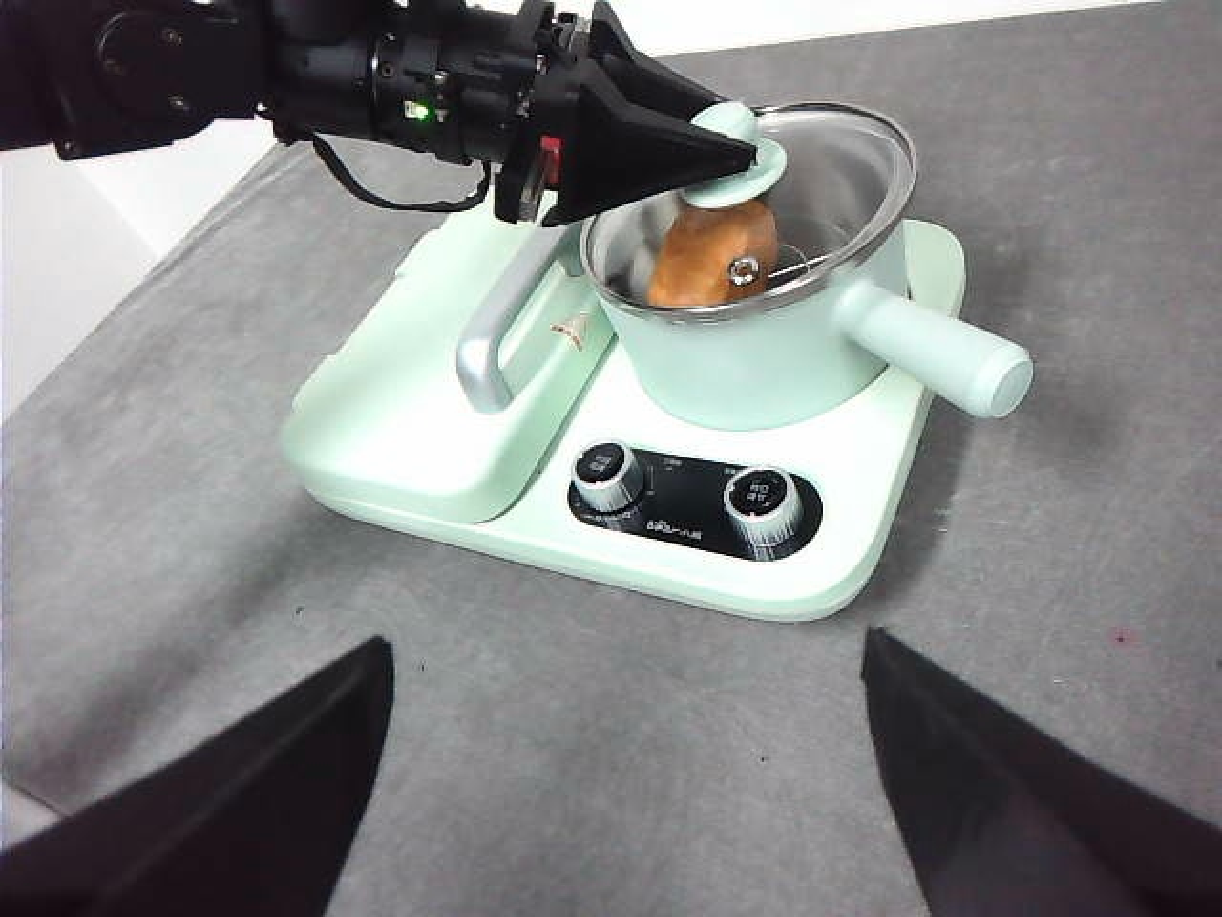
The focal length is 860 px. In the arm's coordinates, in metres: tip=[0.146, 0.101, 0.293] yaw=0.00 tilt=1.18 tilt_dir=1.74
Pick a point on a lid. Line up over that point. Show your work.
Lid: at (831, 165)
Where the gripper would land: below the image
Error right in the image ≈ 0.057 m
Error up in the image ≈ 0.328 m
Image right, in the arm's axes = (cos(yaw), sin(yaw)) = (cos(0.00), sin(0.00)) = (1.000, 0.000)
Image up, in the arm's axes = (-sin(yaw), cos(yaw)) = (0.000, 1.000)
Move = error right · image right + error up · image up = 0.057 · (1.000, 0.000) + 0.328 · (0.000, 1.000) = (0.057, 0.328) m
Target = tip + move = (0.146, 0.101) + (0.057, 0.328) = (0.203, 0.429) m
Distance to move = √(0.057² + 0.328²) = 0.333 m
Lined up to begin with (within 0.02 m)? 0.333 ≥ 0.02, so no
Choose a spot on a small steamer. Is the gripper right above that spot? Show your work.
Small steamer: at (766, 363)
Where the gripper would land: below the image
Error right in the image ≈ 0.006 m
Error up in the image ≈ 0.241 m
Image right, in the arm's axes = (cos(yaw), sin(yaw)) = (cos(0.00), sin(0.00)) = (1.000, 0.000)
Image up, in the arm's axes = (-sin(yaw), cos(yaw)) = (0.000, 1.000)
Move = error right · image right + error up · image up = 0.006 · (1.000, 0.000) + 0.241 · (0.000, 1.000) = (0.006, 0.241) m
Target = tip + move = (0.146, 0.101) + (0.006, 0.241) = (0.152, 0.342) m
Distance to move = √(0.006² + 0.241²) = 0.241 m
Lined up (within 0.02 m)? 0.241 ≥ 0.02, so no
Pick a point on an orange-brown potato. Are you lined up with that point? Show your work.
Orange-brown potato: at (711, 255)
Where the gripper would land: below the image
Error right in the image ≈ -0.006 m
Error up in the image ≈ 0.283 m
Image right, in the arm's axes = (cos(yaw), sin(yaw)) = (cos(0.00), sin(0.00)) = (1.000, 0.000)
Image up, in the arm's axes = (-sin(yaw), cos(yaw)) = (0.000, 1.000)
Move = error right · image right + error up · image up = -0.006 · (1.000, 0.000) + 0.283 · (0.000, 1.000) = (-0.006, 0.283) m
Target = tip + move = (0.146, 0.101) + (-0.006, 0.283) = (0.140, 0.384) m
Distance to move = √((-0.006)² + 0.283²) = 0.283 m
Lined up (within 0.02 m)? 0.283 ≥ 0.02, so no
